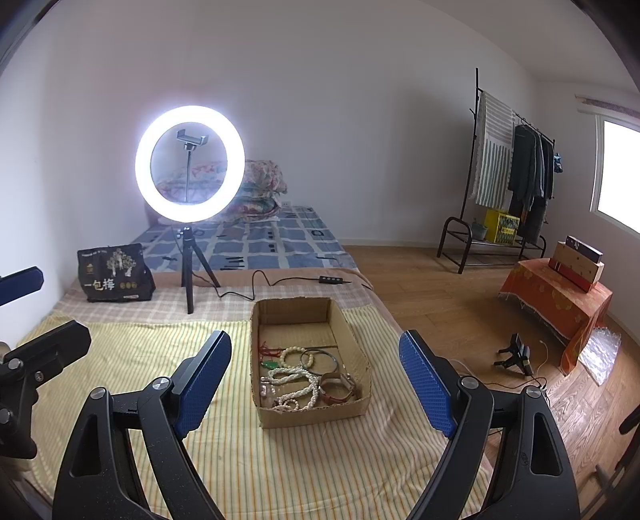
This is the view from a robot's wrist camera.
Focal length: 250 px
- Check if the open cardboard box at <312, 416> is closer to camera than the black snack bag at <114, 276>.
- Yes.
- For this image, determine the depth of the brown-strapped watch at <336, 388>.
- 0.369 m.
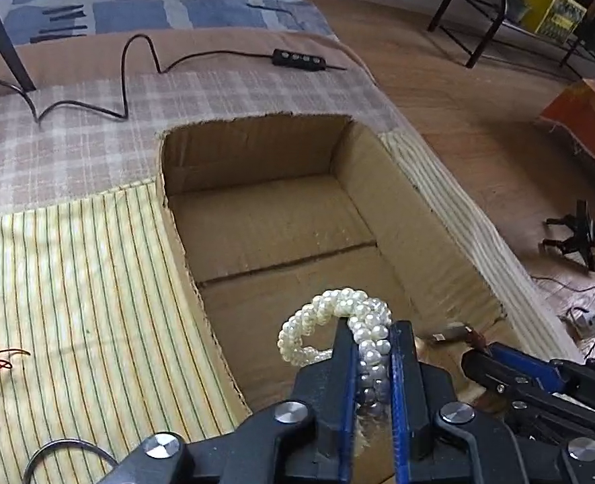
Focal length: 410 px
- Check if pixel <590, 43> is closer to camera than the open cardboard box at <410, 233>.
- No.
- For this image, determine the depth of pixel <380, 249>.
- 0.328 m.
